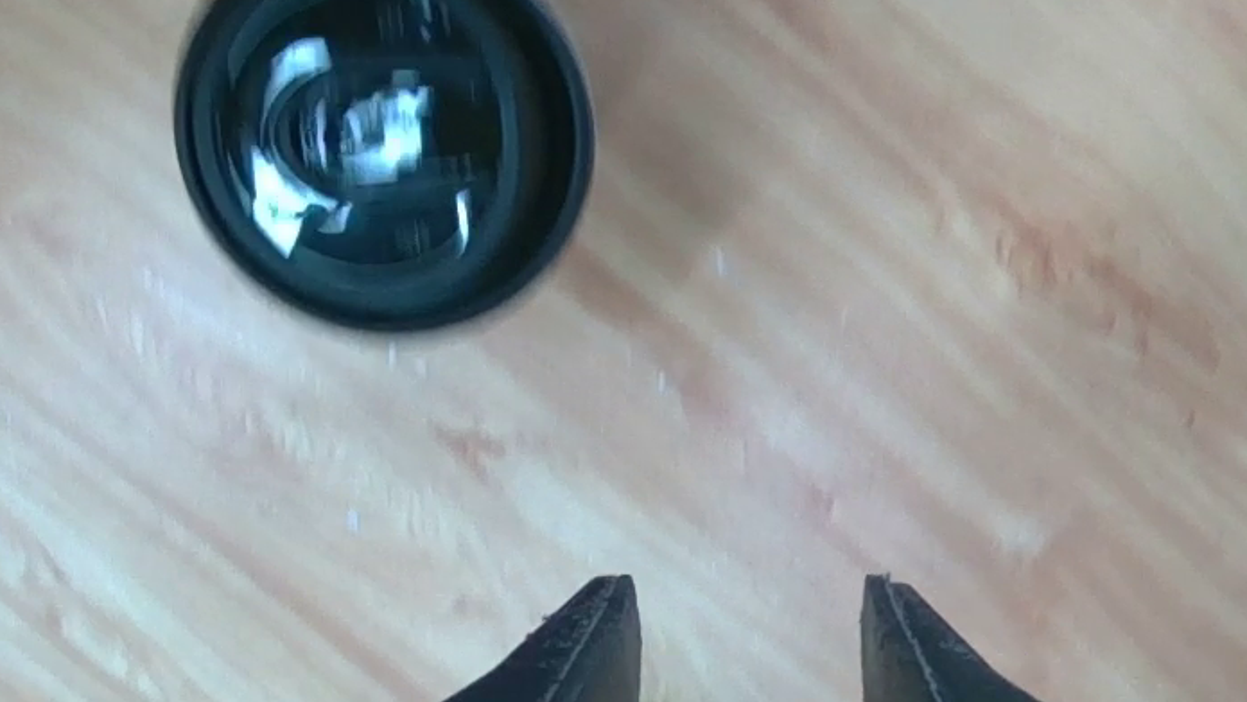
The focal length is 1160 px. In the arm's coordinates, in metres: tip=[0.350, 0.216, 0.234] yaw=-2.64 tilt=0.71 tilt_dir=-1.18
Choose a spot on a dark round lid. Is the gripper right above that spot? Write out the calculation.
Dark round lid: pixel (379, 85)
Where the gripper would land: (689, 397)
Error right in the picture ≈ -0.066 m
Error up in the picture ≈ 0.078 m
Picture right, in the arm's axes = (cos(yaw), sin(yaw)) = (cos(-2.64), sin(-2.64)) = (-0.877, -0.481)
Picture up, in the arm's axes = (-sin(yaw), cos(yaw)) = (0.481, -0.877)
Move = error right × picture right + error up × picture up = -0.066 × (-0.877, -0.481) + 0.078 × (0.481, -0.877) = (0.095, -0.037) m
New position = tip + move = (0.350, 0.216) + (0.095, -0.037) = (0.445, 0.179) m
Distance to move = √(0.095² + (-0.037)²) = 0.102 m
Lined up (within 0.02 m)? 0.102 ≥ 0.02, so no
